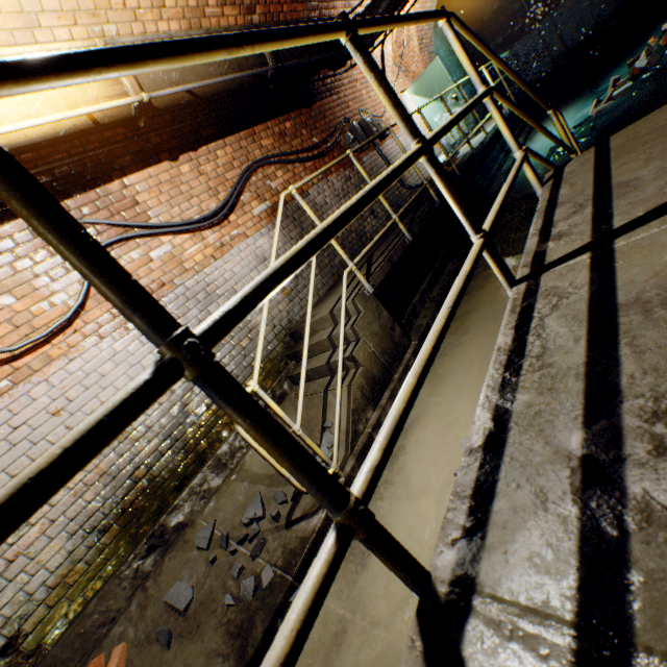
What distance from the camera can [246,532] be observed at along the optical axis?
9.45ft

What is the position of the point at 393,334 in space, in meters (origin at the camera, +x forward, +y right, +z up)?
(3.68, 0.66, -0.01)

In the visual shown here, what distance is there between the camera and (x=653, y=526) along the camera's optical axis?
57 cm

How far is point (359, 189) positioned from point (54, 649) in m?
6.89

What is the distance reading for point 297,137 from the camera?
18.2 feet

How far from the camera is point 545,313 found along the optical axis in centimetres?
120

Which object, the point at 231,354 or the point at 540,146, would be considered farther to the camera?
the point at 540,146

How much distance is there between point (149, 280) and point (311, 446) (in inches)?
98.6

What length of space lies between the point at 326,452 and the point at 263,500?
2.40 feet

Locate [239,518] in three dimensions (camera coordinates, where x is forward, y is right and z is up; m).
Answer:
(3.01, -0.85, -1.67)

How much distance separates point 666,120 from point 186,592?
4.40 meters

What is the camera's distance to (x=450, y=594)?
2.27ft

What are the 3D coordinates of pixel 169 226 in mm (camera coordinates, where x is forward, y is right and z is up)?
(3852, -1896, 1234)

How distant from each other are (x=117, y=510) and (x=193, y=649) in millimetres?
1311

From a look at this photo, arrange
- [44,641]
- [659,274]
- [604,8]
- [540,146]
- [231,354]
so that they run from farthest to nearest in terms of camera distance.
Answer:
[604,8], [540,146], [231,354], [44,641], [659,274]

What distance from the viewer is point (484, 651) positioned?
59 cm

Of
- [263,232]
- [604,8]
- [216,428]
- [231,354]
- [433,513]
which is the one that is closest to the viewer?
[433,513]

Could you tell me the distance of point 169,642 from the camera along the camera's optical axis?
7.79 ft

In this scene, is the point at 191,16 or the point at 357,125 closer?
the point at 191,16

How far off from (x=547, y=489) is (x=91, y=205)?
13.8 feet

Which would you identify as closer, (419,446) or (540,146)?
(419,446)

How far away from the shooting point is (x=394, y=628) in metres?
1.69

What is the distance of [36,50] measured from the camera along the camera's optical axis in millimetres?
2471
